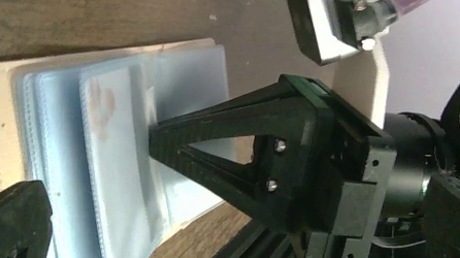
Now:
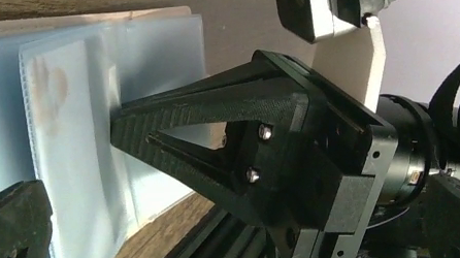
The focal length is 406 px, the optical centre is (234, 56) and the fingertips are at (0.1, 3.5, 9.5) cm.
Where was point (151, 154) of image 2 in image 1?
[183, 165]
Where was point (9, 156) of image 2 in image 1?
[72, 158]
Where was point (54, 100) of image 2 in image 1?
[104, 113]
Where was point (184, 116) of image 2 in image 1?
[209, 131]
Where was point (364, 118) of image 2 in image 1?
[366, 130]
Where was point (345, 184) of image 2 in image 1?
[347, 190]
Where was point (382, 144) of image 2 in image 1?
[380, 154]
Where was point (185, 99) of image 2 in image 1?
[210, 117]
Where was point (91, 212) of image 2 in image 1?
[132, 212]
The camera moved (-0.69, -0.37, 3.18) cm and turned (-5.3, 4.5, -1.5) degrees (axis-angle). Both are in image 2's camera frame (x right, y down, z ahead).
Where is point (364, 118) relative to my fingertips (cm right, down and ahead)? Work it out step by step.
In image 1: (366, 130)
Lens distortion: small
Without the rotation = (366, 130) rotated by (5.3, -4.5, 1.5) degrees = (329, 93)
Parallax in x = 329 - 364 = -35 px
Pixels from centre = 329 - 234 = 95 px
Depth = (focal length * move right - pixels from centre * move ahead) / parallax = (406 * (-0.69) - 95 * 3.18) / (-35) = (-280.14 - 302.1) / (-35) = -582.24 / (-35) = 16.6 cm
Right of the camera = (x - centre x) * depth / focal length = (364 - 234) * 16.6 / 406 = 5.3 cm
Down from the camera = (y - centre y) * depth / focal length = (118 - 56) * 16.6 / 406 = 2.5 cm
From the fingertips = (right, down, depth) - fingertips = (5.3, 2.5, 16.6) - (0.1, 3.5, 9.5) = (5.2, -1.0, 7.1) cm
Is that point where the fingertips would close? no
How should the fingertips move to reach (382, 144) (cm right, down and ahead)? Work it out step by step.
In image 1: (380, 154)
Lens distortion: small
Without the rotation = (380, 154) rotated by (5.3, -4.5, 1.5) degrees = (341, 116)
Parallax in x = 341 - 382 = -41 px
Pixels from centre = 341 - 234 = 107 px
Depth = (focal length * move right - pixels from centre * move ahead) / parallax = (406 * (-0.69) - 107 * 3.18) / (-41) = (-280.14 - 340.26) / (-41) = -620.4 / (-41) = 15.1 cm
Right of the camera = (x - centre x) * depth / focal length = (382 - 234) * 15.1 / 406 = 5.5 cm
Down from the camera = (y - centre y) * depth / focal length = (144 - 56) * 15.1 / 406 = 3.3 cm
From the fingertips = (right, down, depth) - fingertips = (5.5, 3.3, 15.1) - (0.1, 3.5, 9.5) = (5.4, -0.2, 5.6) cm
Is that point where the fingertips would close? no
